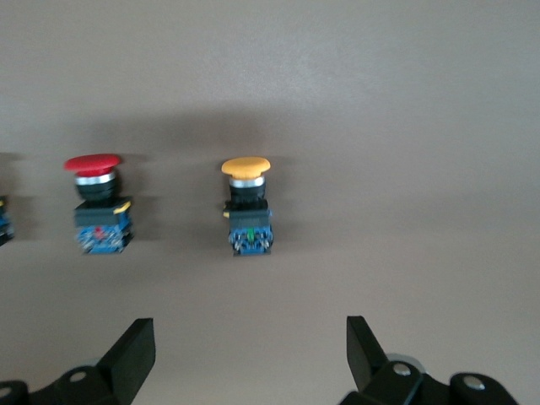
What distance is the yellow button from the robot's fingertips? Answer in centimeters. Reply in plain English.
My estimate: 13.1 centimeters.
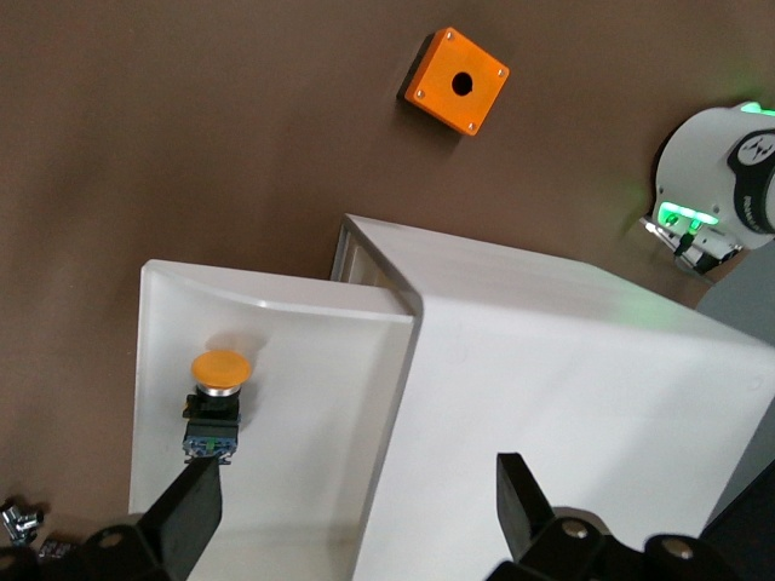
What distance is the yellow button near [219, 369] from the robot's fingertips? Answer in centimeters. Reply in plain English.
My estimate: 18.7 centimeters.
